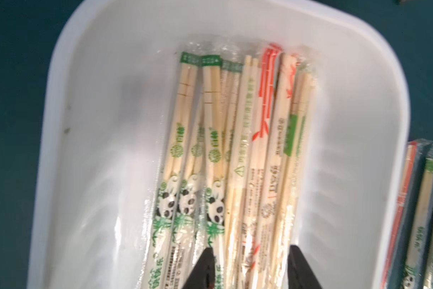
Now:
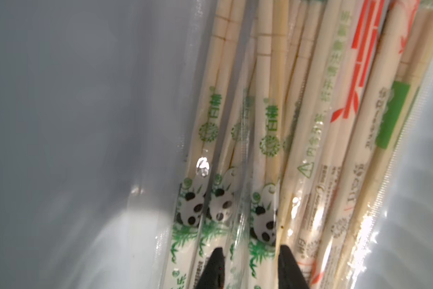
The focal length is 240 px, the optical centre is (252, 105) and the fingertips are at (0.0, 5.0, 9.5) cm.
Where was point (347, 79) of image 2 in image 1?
[259, 114]
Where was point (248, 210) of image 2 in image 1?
[204, 201]
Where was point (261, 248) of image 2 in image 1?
[215, 227]
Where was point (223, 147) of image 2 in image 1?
[187, 161]
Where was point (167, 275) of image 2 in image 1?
[149, 258]
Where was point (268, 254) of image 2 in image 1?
[219, 232]
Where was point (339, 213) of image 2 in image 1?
[265, 200]
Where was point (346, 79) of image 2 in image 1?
[258, 114]
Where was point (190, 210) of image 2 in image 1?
[166, 206]
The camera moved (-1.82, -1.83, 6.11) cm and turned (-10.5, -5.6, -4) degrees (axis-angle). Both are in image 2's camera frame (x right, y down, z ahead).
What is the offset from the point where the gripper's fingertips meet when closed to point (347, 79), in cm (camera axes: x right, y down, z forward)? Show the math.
Same point in image 1: (259, 114)
Lens distortion: small
Corrected for the turn = (259, 114) rotated by (10.5, 5.6, 4) degrees = (284, 71)
Disparity in x = 284 − 347 = -63 px
Pixels from centre = 284 − 252 = 32 px
Depth = (focal length × move right − pixels from centre × move ahead) ÷ disparity = (240 × (-1.82) − 32 × 6.11) ÷ (-63) = (-436.8 − 195.52) ÷ (-63) = -632.32 ÷ (-63) = 10.0 cm
Right of the camera = (x − centre x) × depth ÷ focal length = (347 − 252) × 10.0 ÷ 240 = 4.0 cm
Down from the camera = (y − centre y) × depth ÷ focal length = (79 − 105) × 10.0 ÷ 240 = -1.1 cm
From the fingertips = (right, down, depth) − fingertips = (4.0, -1.1, 10.0) − (0.0, 5.0, 9.5) = (4.0, -6.1, 0.5) cm
Between the fingers? no
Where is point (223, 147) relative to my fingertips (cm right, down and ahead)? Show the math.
Same point in image 1: (187, 161)
Lens distortion: small, but non-square pixels can throw off triangulation
Depth ≈ 9.7 cm
Right of the camera = (x − centre x) × depth ÷ focal length = (223 − 252) × 9.7 ÷ 240 = -1.2 cm
Down from the camera = (y − centre y) × depth ÷ focal length = (147 − 105) × 9.7 ÷ 240 = 1.7 cm
From the fingertips = (right, down, depth) − fingertips = (-1.2, 1.7, 9.7) − (0.0, 5.0, 9.5) = (-1.2, -3.3, 0.2) cm
Between the fingers? no
